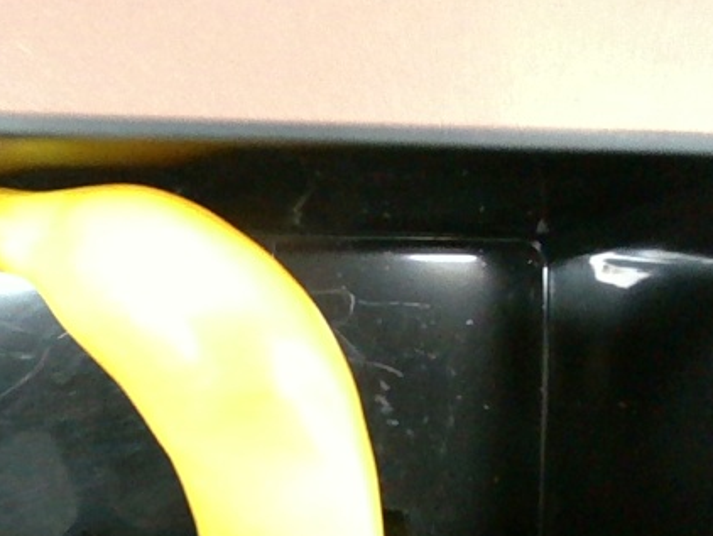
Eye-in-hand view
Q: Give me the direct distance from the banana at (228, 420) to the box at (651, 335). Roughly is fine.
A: 12 centimeters
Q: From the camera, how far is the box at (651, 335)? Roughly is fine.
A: 18 centimeters
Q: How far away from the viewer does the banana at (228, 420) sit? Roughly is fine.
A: 11 centimeters
